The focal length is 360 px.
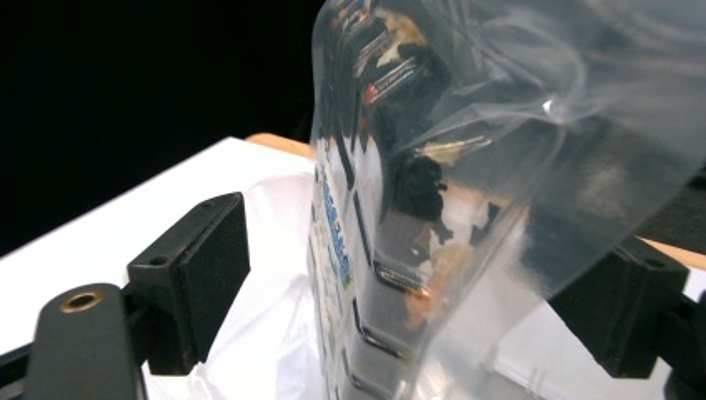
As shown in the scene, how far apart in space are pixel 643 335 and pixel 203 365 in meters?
0.247

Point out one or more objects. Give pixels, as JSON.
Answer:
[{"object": "bag", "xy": [433, 219]}]

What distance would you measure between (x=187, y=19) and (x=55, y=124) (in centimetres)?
44.3

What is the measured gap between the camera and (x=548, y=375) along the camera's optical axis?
0.202 m

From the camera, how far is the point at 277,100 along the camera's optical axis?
134.8cm

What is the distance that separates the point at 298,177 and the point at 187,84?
3.284 ft

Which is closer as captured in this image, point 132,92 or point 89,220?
point 89,220

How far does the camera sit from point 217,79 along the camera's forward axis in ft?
3.744

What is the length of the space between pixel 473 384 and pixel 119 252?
0.341m

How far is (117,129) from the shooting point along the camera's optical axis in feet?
3.158

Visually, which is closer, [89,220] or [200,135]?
[89,220]

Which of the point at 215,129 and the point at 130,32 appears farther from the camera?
the point at 215,129

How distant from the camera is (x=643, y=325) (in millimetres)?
70

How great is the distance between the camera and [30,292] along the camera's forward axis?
327 millimetres

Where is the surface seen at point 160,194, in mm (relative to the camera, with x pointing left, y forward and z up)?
(232, 437, 8)

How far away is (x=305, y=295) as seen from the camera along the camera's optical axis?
0.278 m

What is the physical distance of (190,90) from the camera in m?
1.086

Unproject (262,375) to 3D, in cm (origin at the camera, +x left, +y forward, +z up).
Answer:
(5.8, 23.2, -11.3)
